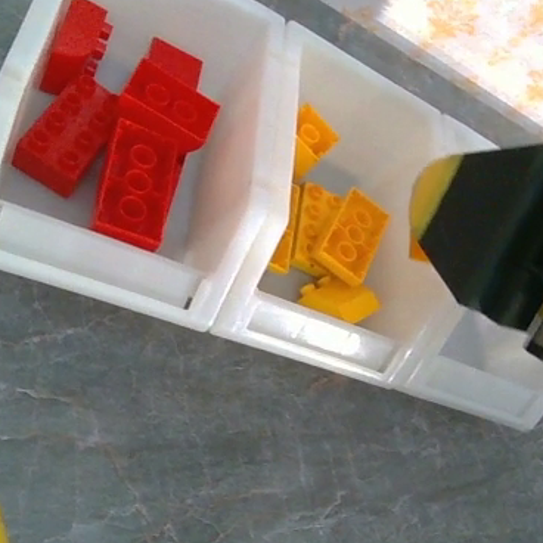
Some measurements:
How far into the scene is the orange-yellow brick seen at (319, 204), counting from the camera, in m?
about 0.384 m
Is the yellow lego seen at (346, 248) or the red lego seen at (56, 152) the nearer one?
the red lego
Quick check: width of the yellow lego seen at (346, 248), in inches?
about 1.3 in
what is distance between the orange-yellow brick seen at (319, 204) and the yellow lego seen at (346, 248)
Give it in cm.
about 4.9 cm
